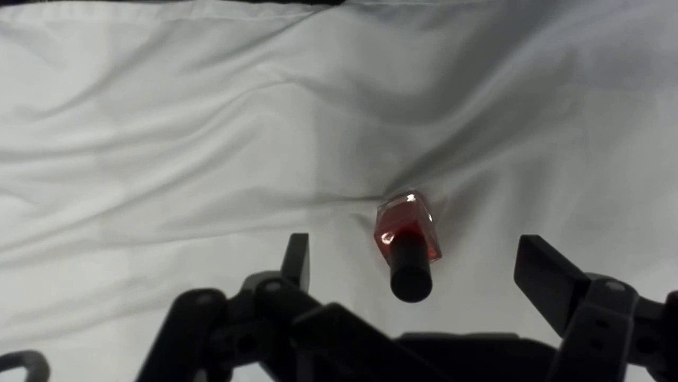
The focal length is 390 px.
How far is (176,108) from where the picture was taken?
23.4 centimetres

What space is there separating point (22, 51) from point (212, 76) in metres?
0.12

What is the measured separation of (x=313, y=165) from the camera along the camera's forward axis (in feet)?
0.76

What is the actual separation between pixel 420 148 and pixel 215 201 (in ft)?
0.43

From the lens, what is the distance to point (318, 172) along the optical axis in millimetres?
232

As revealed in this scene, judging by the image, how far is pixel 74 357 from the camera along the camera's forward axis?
0.30 metres

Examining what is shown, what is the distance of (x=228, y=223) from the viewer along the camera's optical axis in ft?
0.82

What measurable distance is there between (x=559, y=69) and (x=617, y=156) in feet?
0.18

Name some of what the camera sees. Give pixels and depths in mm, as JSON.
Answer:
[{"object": "red nail polish bottle", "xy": [408, 223], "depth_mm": 189}]

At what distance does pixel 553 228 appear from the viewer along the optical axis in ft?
0.72

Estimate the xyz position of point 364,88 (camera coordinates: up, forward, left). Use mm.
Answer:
(58, 216, -13)

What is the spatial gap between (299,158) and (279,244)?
5.8 cm

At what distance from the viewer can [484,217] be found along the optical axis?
0.22m

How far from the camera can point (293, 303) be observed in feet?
0.35

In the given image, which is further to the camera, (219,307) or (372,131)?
(372,131)

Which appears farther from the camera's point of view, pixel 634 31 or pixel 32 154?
pixel 32 154

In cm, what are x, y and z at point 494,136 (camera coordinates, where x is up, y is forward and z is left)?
(3.1, 21.2, -8.4)

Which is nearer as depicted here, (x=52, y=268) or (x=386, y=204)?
(x=386, y=204)
